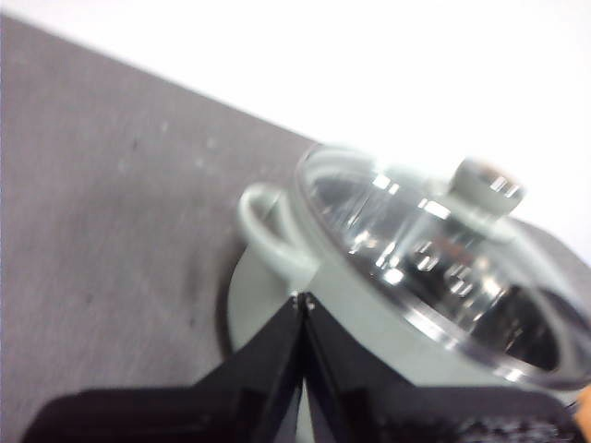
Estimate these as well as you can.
By my estimate, the point at (x=192, y=248) is 38.6 cm from the camera.
Of the point at (x=370, y=280) and the point at (x=546, y=52), the more distant from the viewpoint is the point at (x=546, y=52).
The segment joining the point at (x=305, y=399) and the point at (x=145, y=46) has a length of 63.1 cm.
By my estimate, the point at (x=550, y=82) is 83.7 cm from the camera.
The 3D distance between the point at (x=550, y=82) and the point at (x=370, y=280) comes to 83.4 cm.
